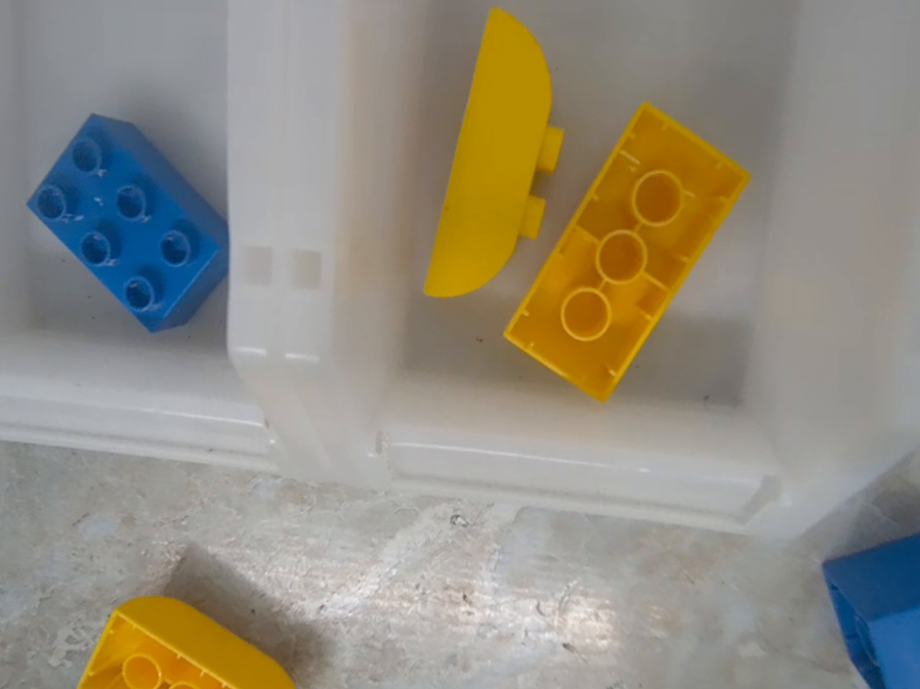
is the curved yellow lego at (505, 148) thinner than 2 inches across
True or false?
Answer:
true
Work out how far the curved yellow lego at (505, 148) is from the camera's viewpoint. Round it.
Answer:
6 inches
